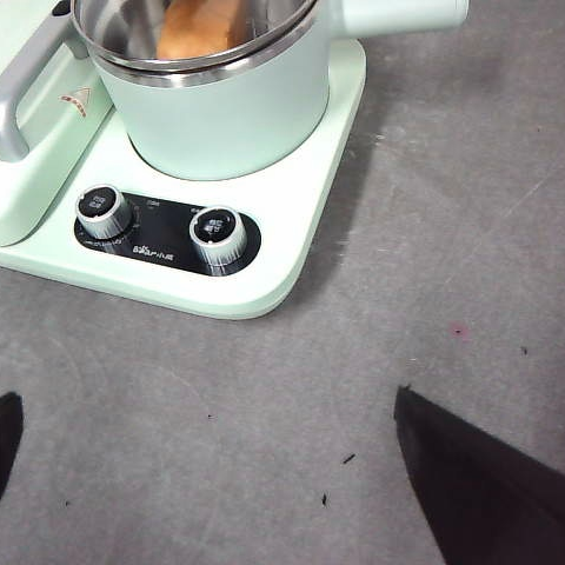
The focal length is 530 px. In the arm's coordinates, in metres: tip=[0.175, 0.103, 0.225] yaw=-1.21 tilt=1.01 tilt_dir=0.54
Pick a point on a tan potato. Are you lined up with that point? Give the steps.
Tan potato: at (201, 30)
Going straight down, the gripper lands at: (314, 553)
Gap right in the picture ~ -0.021 m
Gap up in the picture ~ 0.264 m
Picture right, in the arm's axes = (cos(yaw), sin(yaw)) = (cos(-1.21), sin(-1.21)) = (0.353, -0.936)
Picture up, in the arm's axes = (-sin(yaw), cos(yaw)) = (0.936, 0.353)
Move = gap right * picture right + gap up * picture up = -0.021 * (0.353, -0.936) + 0.264 * (0.936, 0.353) = (0.240, 0.113) m
New position = tip + move = (0.175, 0.103) + (0.240, 0.113) = (0.415, 0.216) m
Distance to move = sqrt(0.240**2 + 0.113**2) = 0.265 m
Lined up (within 0.02 m)? 0.265 >= 0.02, so no
